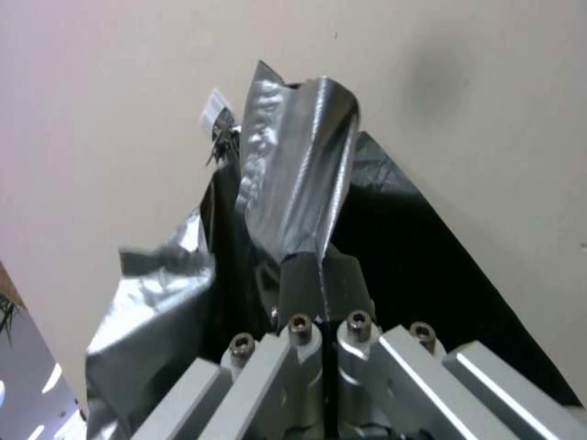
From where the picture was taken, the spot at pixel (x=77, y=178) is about 56.0cm away.
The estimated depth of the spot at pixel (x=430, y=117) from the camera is 32.1cm.
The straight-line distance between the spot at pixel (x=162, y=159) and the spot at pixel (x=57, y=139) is 27.5cm.
